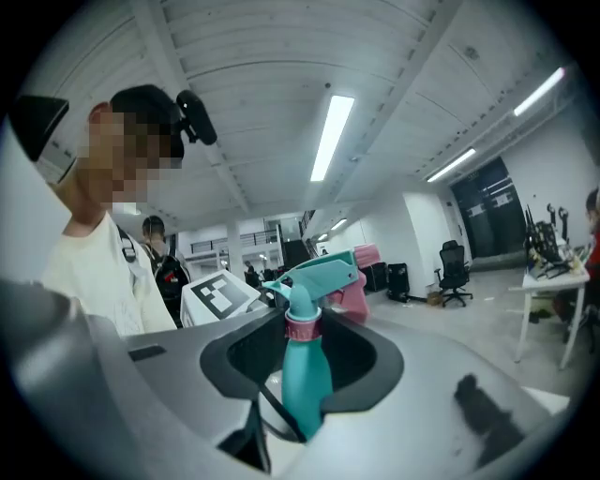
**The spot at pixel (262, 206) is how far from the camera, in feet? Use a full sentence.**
The spot at pixel (262, 206) appears at a camera distance of 10.9 ft.

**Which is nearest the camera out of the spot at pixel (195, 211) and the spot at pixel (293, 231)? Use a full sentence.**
Measured from the camera, the closer of the spot at pixel (195, 211) and the spot at pixel (293, 231) is the spot at pixel (195, 211).

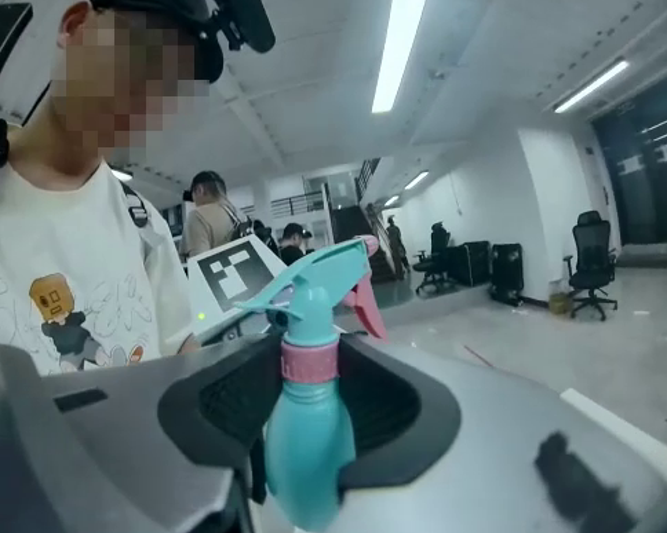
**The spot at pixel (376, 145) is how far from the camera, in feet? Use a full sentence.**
The spot at pixel (376, 145) appears at a camera distance of 9.9 ft.

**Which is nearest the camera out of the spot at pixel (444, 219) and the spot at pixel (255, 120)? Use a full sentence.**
Measured from the camera, the closer of the spot at pixel (444, 219) and the spot at pixel (255, 120) is the spot at pixel (255, 120).

